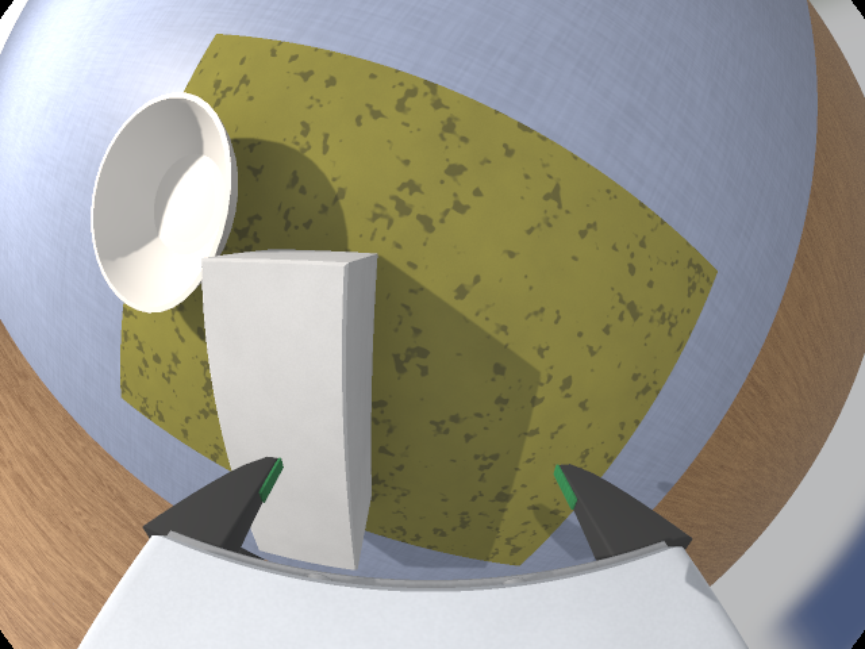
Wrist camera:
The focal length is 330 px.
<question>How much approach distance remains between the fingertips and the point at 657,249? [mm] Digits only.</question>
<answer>91</answer>
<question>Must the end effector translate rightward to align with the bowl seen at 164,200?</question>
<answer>no</answer>
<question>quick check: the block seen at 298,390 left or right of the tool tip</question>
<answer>left</answer>
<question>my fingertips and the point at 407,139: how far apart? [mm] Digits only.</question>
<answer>151</answer>
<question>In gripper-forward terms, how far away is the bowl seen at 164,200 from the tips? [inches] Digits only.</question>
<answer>3.5</answer>
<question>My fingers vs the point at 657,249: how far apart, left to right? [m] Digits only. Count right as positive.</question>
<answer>0.144</answer>
